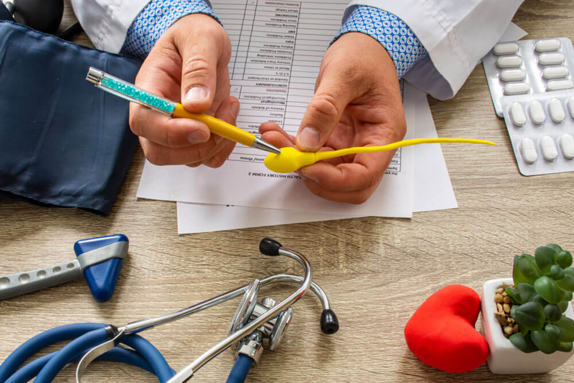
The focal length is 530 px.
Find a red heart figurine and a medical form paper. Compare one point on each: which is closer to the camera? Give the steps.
Red heart figurine: at (448, 331), depth ~ 32.5 cm
Medical form paper: at (423, 185), depth ~ 41.6 cm
Comparison: 32.5 < 41.6
Closer: red heart figurine
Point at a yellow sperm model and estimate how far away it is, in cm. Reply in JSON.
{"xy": [311, 157], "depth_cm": 38.8}
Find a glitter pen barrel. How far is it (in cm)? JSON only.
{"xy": [175, 109], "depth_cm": 36.1}
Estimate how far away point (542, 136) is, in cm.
42.4
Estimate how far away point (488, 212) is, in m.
0.400
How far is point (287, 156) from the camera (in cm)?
37.9
